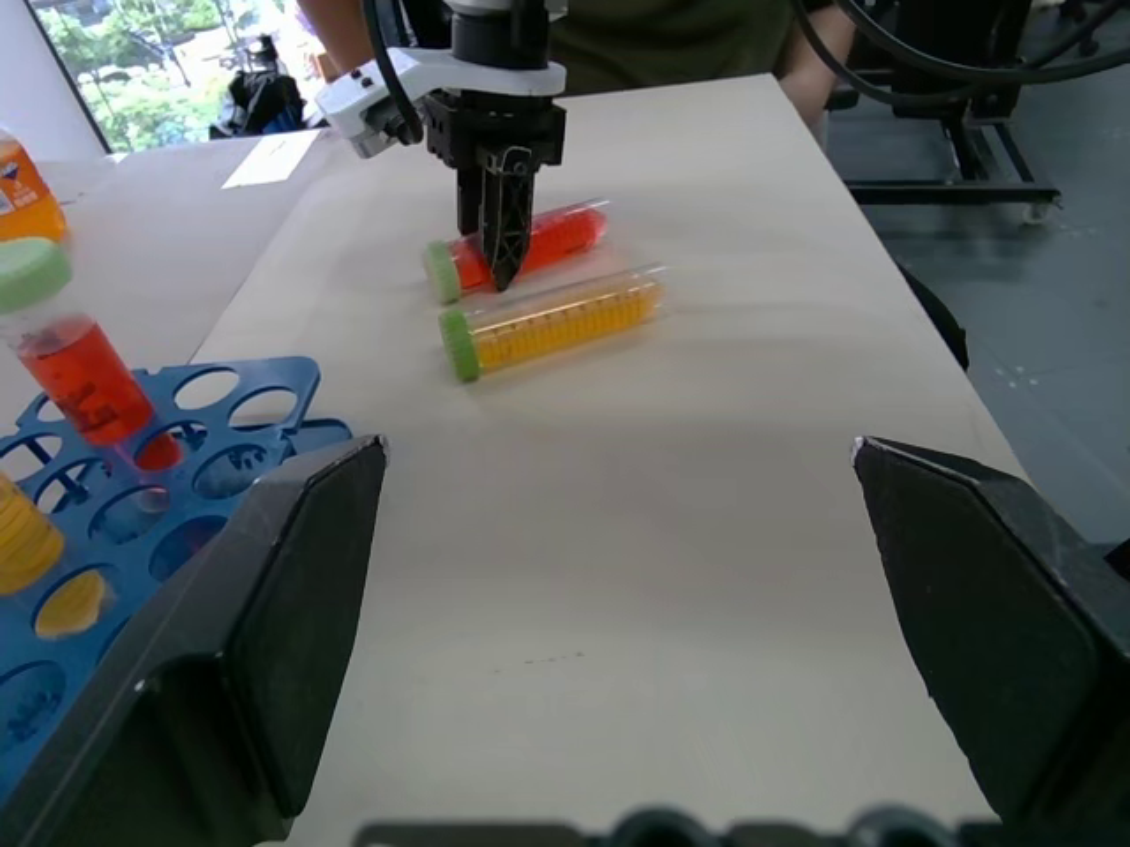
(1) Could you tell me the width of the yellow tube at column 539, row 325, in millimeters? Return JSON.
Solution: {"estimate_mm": 30}
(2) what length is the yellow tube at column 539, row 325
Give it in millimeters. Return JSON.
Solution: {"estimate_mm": 117}
